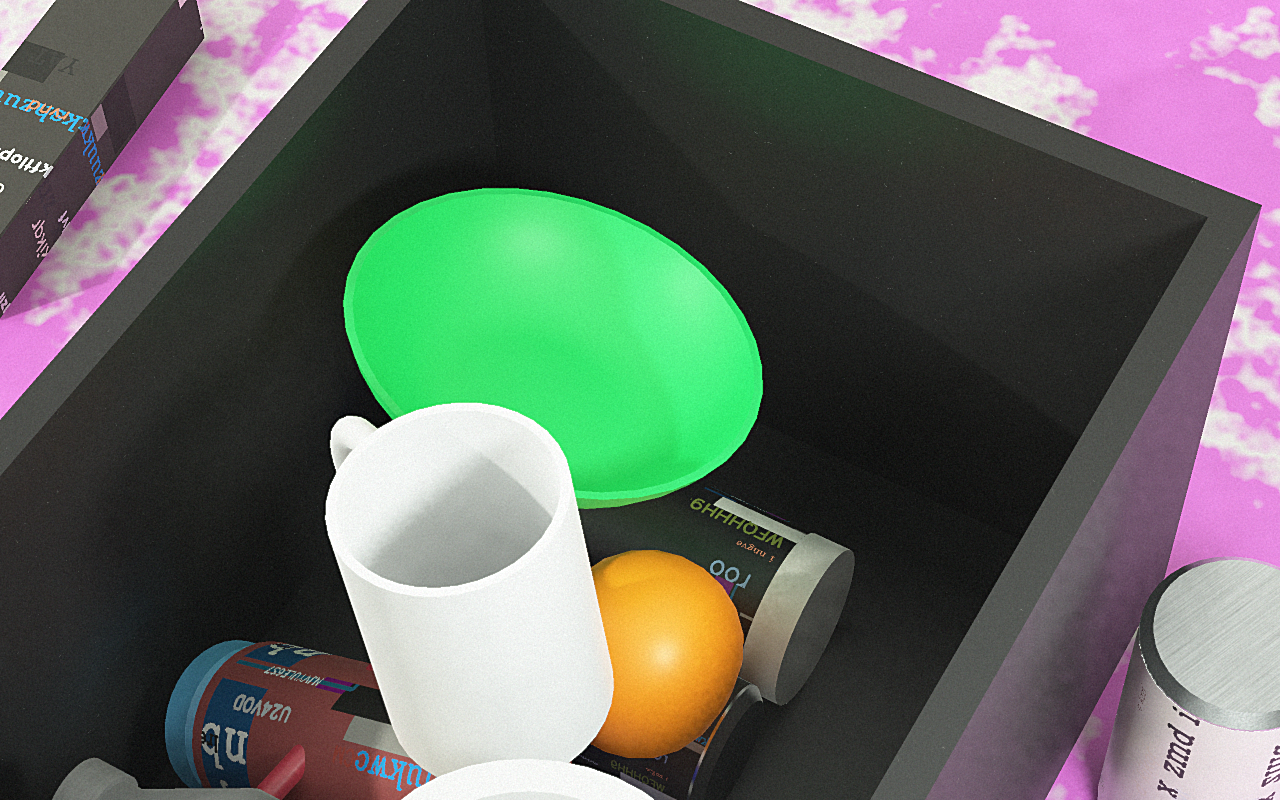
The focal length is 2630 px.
Query: The mug seen at (488, 635) from pixel (236, 140), distance?
Result: 46.5 cm
Query: Camera-wise, the bowl seen at (558, 334) or pixel (236, 140), which is closer?
Result: the bowl seen at (558, 334)
Query: From the camera's viewpoint, is pixel (243, 94) closer in than the mug seen at (488, 635)? Return a boolean.
Result: false
Query: Compute the depth of pixel (495, 124) in camera coordinates.
Result: 99.7 cm
Query: How long would a straight line from the bowl seen at (558, 334) to pixel (1235, 92) be?
Result: 39.4 cm
Query: Pixel (1235, 92) and pixel (480, 262): which one is nearer to the camera?
Result: pixel (480, 262)
